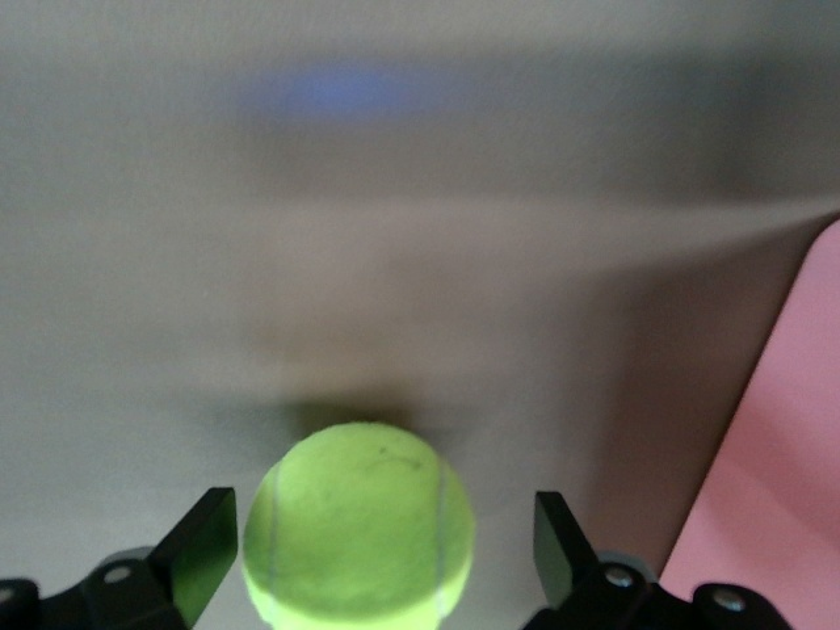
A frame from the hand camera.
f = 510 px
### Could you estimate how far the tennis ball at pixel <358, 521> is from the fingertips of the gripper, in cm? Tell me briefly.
Around 3.7 centimetres, I'd say.

